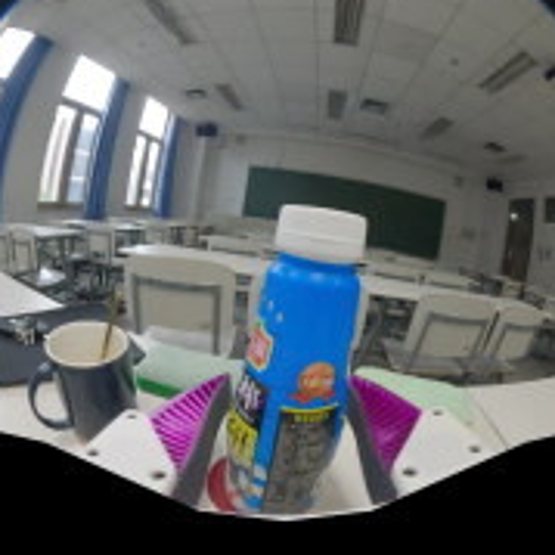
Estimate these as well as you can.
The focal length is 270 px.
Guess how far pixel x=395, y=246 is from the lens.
16.6 ft
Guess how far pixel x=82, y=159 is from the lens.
8.6 ft
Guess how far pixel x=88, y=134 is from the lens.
8.4 ft
